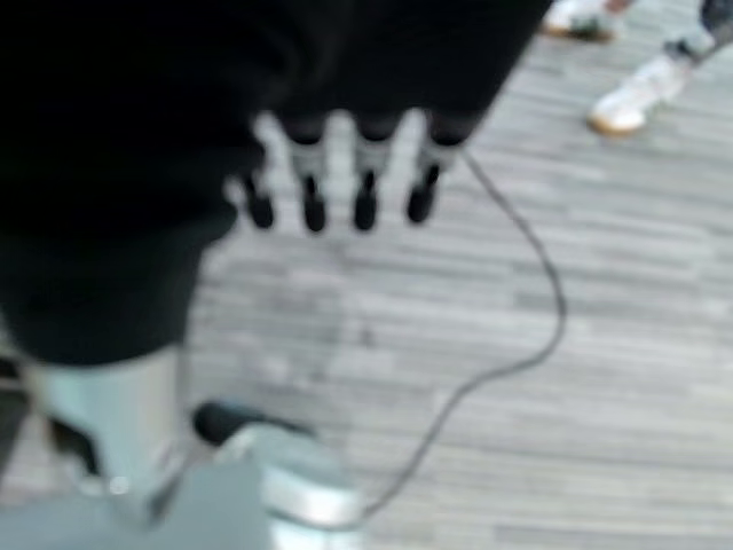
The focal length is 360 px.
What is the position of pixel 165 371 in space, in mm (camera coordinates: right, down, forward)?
(-76, 33, 150)

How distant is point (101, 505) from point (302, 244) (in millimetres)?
555

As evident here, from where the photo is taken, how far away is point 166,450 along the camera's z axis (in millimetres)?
168

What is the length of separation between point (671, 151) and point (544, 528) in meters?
0.948

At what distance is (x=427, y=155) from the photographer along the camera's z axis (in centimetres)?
12.7

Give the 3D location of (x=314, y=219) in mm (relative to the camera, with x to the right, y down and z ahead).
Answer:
(-16, -33, 163)

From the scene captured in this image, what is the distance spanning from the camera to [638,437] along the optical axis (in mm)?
616

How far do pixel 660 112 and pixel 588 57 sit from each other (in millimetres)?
248

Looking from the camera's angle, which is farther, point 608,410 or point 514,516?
point 608,410

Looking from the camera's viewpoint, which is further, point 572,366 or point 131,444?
point 572,366

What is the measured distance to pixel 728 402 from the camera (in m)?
0.660

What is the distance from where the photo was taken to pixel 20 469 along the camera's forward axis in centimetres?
51.3

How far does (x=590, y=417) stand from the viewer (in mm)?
619

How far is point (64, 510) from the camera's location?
0.213 m

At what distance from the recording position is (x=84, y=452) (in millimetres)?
148

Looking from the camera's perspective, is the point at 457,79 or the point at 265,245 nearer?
the point at 457,79

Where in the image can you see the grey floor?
(596, 287)

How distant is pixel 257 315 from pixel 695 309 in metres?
0.872
